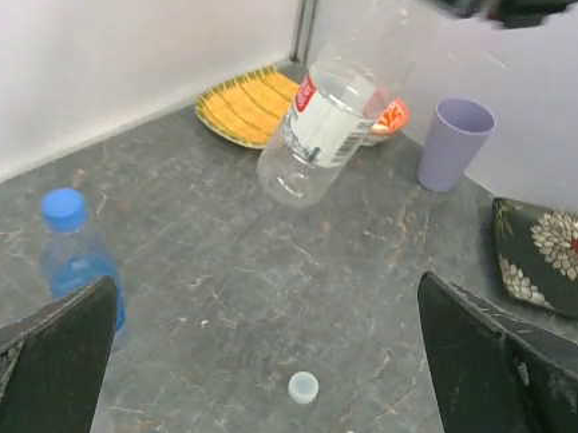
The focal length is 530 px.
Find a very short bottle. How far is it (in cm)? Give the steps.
Position in the image: (76, 258)
Endpoints: (47, 280), (111, 256)
Size in the image = √((111 − 47)² + (280 − 256)²) = 68 px
Actual size ≈ 5.8 cm
Distance from the camera = focal length × actual size ÷ size in the image = 530 × 5.8 ÷ 68 = 45.2 cm
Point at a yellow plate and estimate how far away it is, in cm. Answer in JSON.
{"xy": [244, 108], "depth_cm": 88.3}
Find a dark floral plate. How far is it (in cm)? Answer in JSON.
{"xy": [565, 262], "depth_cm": 73.3}
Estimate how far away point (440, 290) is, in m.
0.134
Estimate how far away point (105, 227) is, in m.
0.689
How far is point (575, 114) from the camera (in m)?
0.733
